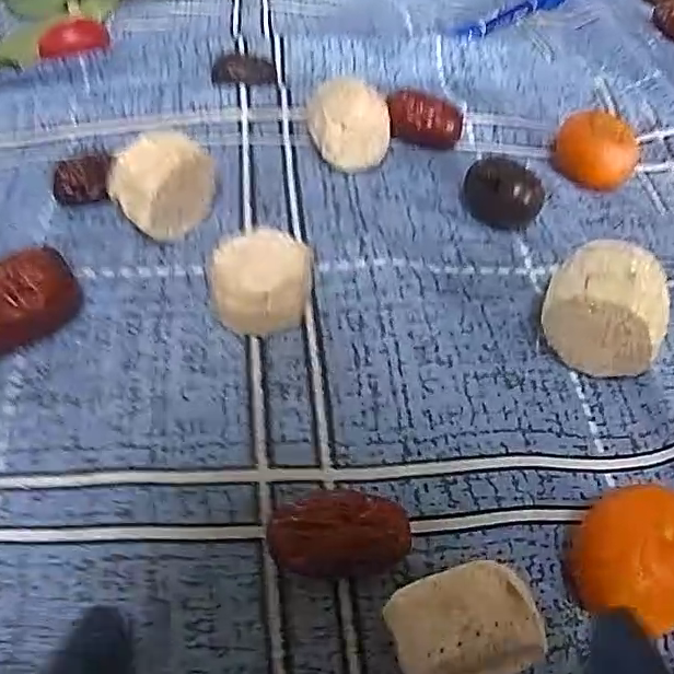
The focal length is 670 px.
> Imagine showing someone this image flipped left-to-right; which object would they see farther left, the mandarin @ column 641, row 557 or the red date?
The mandarin.
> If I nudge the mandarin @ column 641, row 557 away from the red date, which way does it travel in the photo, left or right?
Right.
